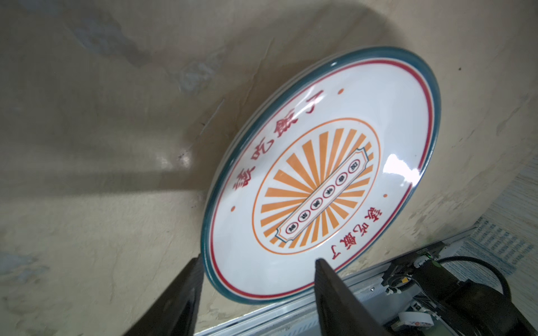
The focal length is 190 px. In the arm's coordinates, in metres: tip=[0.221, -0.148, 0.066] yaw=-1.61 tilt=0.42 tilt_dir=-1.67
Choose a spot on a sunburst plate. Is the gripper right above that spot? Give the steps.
Sunburst plate: at (320, 174)
Where the gripper would land: (241, 225)
Offset right in the picture ≈ 0.063 m
Offset up in the picture ≈ 0.017 m
Picture right, in the arm's axes = (cos(yaw), sin(yaw)) = (cos(-1.61), sin(-1.61)) = (-0.039, -0.999)
Picture up, in the arm's axes = (-sin(yaw), cos(yaw)) = (0.999, -0.039)
Move = offset right × picture right + offset up × picture up = 0.063 × (-0.039, -0.999) + 0.017 × (0.999, -0.039) = (0.015, -0.064) m
Goal = tip + move = (0.221, -0.148) + (0.015, -0.064) = (0.236, -0.212) m
Length of the move = √(0.015² + (-0.064)²) = 0.066 m
Lined up (within 0.02 m)? 0.066 ≥ 0.02, so no
